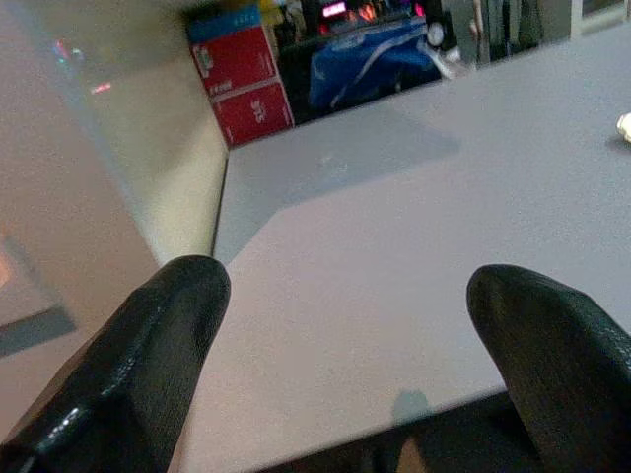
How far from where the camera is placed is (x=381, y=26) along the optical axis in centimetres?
84.5

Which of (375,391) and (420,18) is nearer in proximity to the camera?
(375,391)

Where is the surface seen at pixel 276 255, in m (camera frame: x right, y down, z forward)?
(-0.035, 0.015, 0.319)

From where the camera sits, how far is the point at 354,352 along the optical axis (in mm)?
204

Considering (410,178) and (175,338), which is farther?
(410,178)

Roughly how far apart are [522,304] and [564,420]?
0.022m

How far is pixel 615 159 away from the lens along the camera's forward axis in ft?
0.933

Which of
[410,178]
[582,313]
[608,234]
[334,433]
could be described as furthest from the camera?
[410,178]

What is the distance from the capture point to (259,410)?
18.9cm

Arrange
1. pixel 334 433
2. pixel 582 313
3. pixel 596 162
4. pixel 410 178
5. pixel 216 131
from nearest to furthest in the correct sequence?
pixel 582 313, pixel 334 433, pixel 596 162, pixel 410 178, pixel 216 131

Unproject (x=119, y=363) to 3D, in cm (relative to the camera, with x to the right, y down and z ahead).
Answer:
(-3.0, 1.9, 6.0)

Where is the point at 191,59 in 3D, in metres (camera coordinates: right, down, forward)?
(-0.256, -0.354, 0.792)

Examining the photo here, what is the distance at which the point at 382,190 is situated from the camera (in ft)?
1.181

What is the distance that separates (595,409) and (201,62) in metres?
0.861

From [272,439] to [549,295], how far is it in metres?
0.142

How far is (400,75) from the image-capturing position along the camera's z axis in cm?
88.0

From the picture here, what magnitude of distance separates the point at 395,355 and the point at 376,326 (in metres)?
0.023

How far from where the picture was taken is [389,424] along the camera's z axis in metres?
0.166

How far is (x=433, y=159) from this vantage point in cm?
38.4

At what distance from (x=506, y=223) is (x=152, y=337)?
0.246 meters

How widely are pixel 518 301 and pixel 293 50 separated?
3.127 feet

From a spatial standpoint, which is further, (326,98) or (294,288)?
(326,98)

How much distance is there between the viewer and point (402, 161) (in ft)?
1.323
